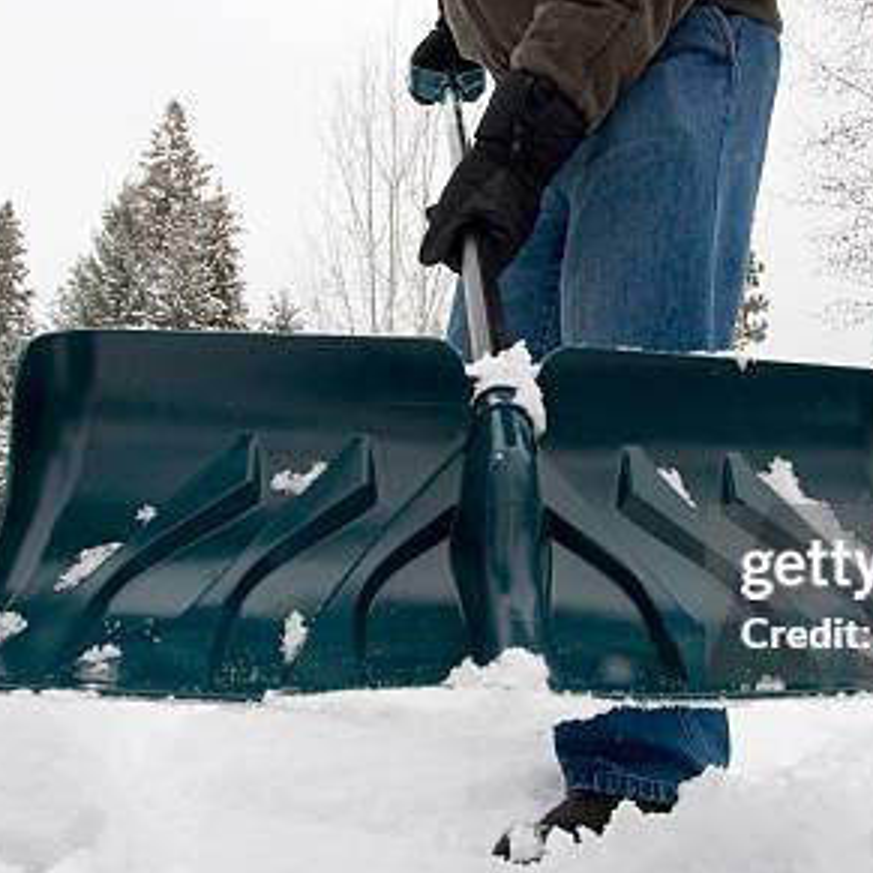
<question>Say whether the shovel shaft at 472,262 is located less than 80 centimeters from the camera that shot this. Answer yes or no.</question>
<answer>No</answer>
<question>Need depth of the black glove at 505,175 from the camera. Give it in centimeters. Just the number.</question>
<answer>100.7</answer>
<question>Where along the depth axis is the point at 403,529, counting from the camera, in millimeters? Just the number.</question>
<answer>931</answer>
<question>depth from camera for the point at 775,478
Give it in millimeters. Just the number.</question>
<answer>998</answer>
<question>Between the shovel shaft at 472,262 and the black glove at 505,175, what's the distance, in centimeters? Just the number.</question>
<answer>7.0</answer>
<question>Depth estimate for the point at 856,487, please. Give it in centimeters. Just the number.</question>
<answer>100.5</answer>
